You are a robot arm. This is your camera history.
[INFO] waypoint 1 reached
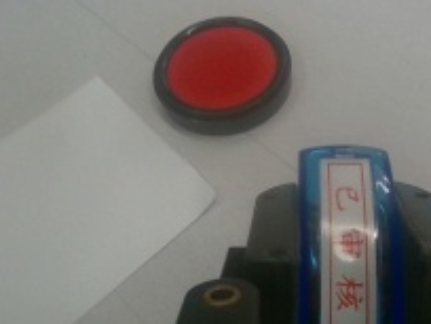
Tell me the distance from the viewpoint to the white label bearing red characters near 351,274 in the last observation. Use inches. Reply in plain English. The depth is 3.3 in.
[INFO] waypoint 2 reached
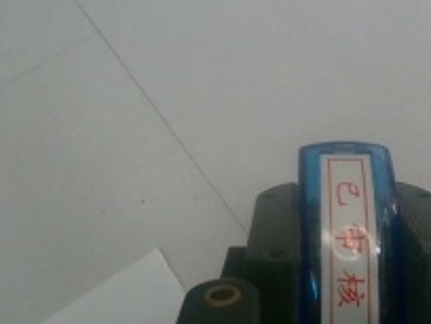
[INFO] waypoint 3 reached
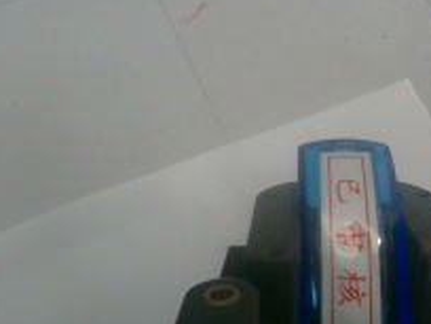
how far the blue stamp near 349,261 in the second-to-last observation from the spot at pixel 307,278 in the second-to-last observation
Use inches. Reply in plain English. Roughly 0.3 in.
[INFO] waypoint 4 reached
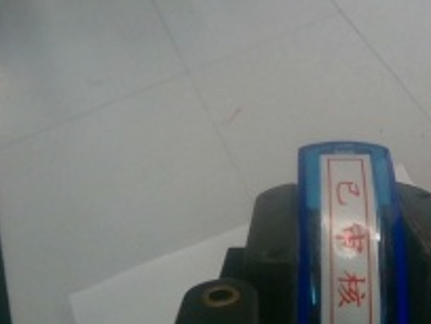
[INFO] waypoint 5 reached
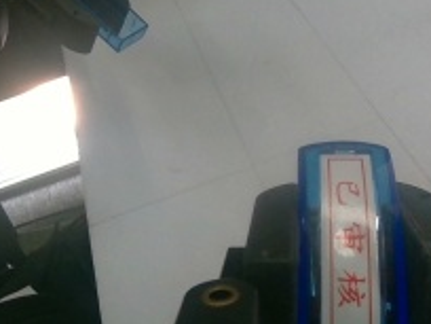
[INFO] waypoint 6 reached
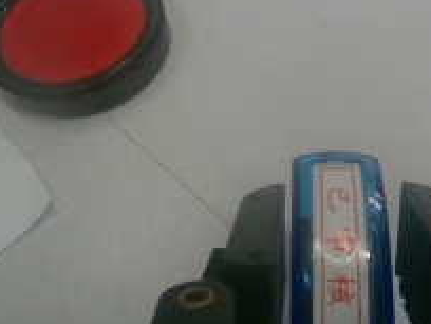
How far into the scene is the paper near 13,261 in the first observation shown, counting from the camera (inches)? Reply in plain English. About 8.5 in.
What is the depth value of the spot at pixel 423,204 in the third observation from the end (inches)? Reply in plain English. Somewhere near 3.4 in.
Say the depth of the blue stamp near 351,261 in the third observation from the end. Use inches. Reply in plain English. Looks like 3.2 in.
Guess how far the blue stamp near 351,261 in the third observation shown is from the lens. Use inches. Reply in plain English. The depth is 3.2 in.
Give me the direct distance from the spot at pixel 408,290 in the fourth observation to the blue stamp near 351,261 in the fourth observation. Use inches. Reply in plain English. ~0.5 in
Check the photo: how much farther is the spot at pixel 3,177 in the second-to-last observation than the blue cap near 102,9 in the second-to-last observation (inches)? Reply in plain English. The spot at pixel 3,177 in the second-to-last observation is farther by 44.2 in.
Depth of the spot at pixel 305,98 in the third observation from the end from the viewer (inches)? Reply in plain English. Around 9.0 in.
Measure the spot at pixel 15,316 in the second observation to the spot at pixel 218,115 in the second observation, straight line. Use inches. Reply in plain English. It comes to 3.9 in.
